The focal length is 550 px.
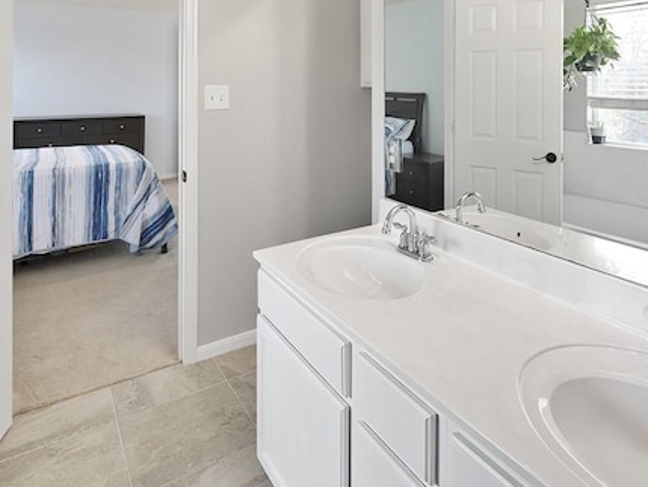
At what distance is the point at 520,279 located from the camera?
1432 millimetres

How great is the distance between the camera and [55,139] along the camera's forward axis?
24.6ft

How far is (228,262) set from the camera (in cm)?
284

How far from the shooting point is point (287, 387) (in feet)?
5.08

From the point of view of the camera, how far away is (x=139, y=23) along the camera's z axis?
8227 millimetres

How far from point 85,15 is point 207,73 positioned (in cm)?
630

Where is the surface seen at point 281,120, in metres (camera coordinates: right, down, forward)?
(-0.21, -0.63, 2.89)

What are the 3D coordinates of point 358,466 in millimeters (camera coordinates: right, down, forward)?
(78, 493, 1186)

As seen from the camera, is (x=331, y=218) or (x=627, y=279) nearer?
(x=627, y=279)

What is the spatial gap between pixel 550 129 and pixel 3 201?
1881 mm

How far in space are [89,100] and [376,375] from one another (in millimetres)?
8017

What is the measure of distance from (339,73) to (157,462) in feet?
6.92

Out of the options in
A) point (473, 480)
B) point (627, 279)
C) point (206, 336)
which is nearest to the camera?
point (473, 480)

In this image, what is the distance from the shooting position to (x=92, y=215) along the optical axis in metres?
4.40

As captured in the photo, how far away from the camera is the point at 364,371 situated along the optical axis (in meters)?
1.15

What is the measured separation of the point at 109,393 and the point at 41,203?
2183mm

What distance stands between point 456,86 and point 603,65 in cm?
60

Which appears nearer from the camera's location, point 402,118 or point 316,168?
point 402,118

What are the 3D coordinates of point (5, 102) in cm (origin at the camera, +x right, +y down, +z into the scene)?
(-110, -49, 206)

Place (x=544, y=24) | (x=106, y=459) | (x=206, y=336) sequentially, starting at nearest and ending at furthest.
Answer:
1. (x=544, y=24)
2. (x=106, y=459)
3. (x=206, y=336)

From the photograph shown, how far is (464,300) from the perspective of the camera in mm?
1335

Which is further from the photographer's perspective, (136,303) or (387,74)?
(136,303)

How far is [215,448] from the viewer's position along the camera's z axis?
2.09m
